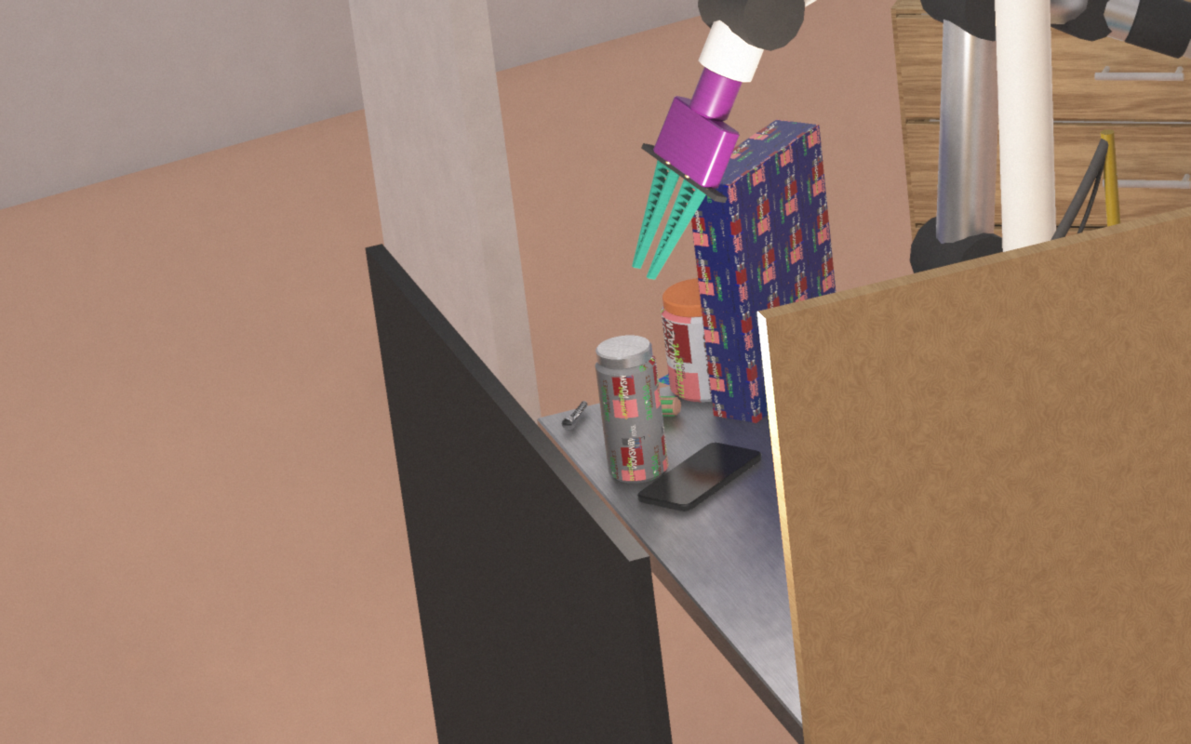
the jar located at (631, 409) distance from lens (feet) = 15.3
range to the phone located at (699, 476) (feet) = 15.4
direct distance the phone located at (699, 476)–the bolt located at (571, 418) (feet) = 0.7
